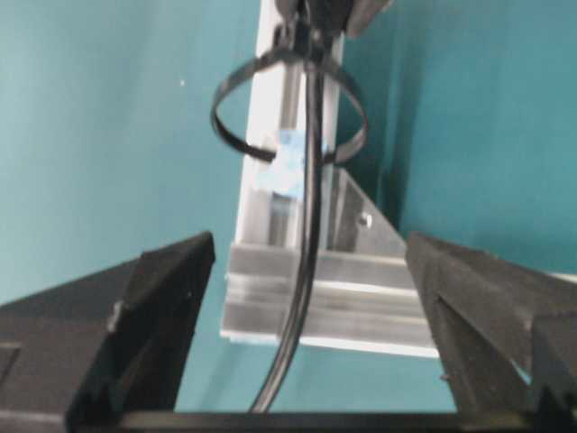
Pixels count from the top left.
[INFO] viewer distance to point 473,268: 4.6 inches
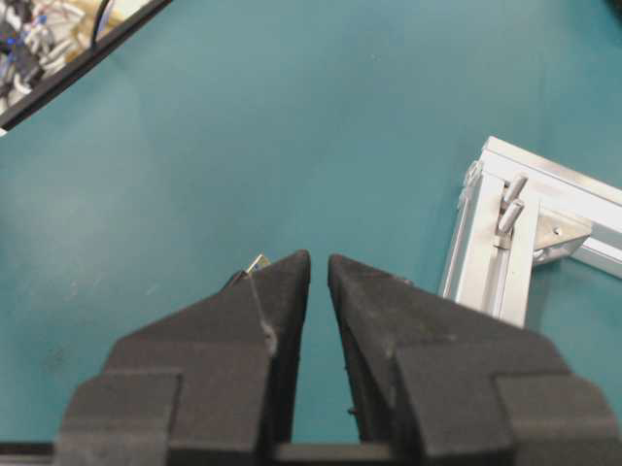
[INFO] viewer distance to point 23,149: 11.1 inches
